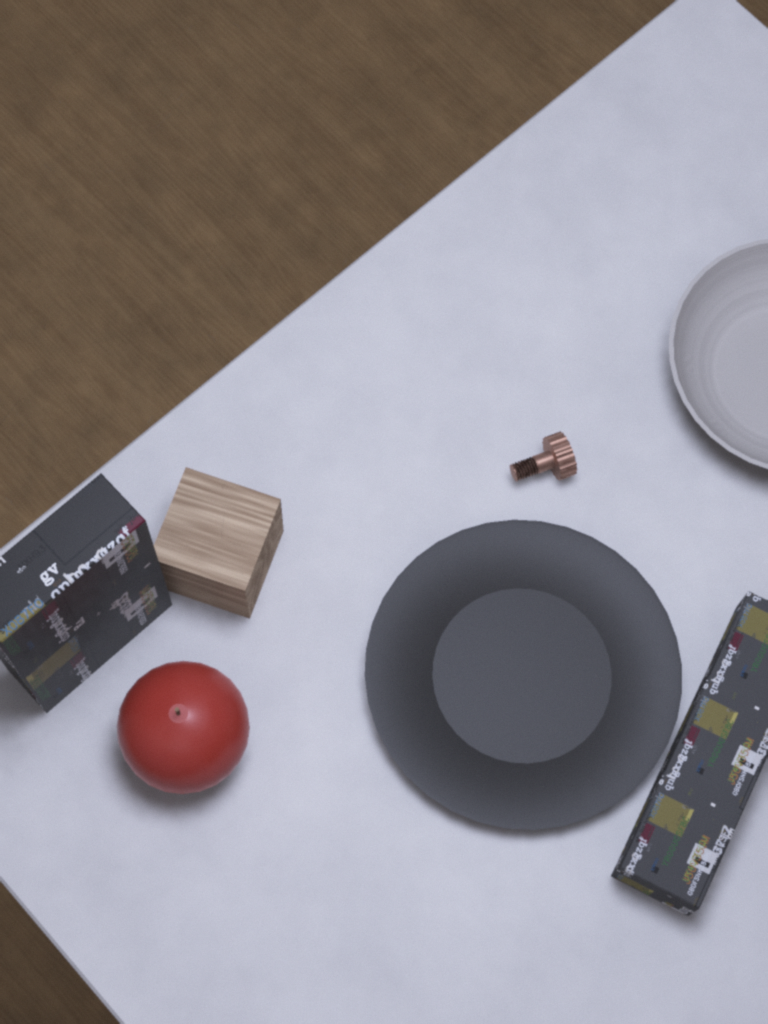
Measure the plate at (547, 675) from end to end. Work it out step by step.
Actual size ≈ 19.0 cm
Edge pixels: (365, 675), (681, 675)
Size in the image = 681 - 365 = 316 px
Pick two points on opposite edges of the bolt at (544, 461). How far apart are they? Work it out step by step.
Actual size ≈ 3.9 cm
Edge pixels: (512, 473), (572, 451)
Size in the image = sqrt((572 - 512)^2 + (473 - 451)^2) = 64 px
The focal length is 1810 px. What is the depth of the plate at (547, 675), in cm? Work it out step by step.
Distance from the camera = focal length * actual size / size in the image = 1810 * 19.0 / 316 = 108.8 cm
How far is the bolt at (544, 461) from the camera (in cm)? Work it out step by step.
Distance from the camera = focal length * actual size / size in the image = 1810 * 3.9 / 64 = 110.3 cm
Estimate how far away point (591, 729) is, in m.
1.086
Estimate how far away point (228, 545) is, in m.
1.060
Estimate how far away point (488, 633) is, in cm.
110.4
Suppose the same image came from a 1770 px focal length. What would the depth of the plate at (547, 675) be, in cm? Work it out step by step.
Distance from the camera = focal length * actual size / size in the image = 1770 * 19.0 / 316 = 106.4 cm
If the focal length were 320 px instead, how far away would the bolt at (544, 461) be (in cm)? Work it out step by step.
Distance from the camera = focal length * actual size / size in the image = 320 * 3.9 / 64 = 19.5 cm
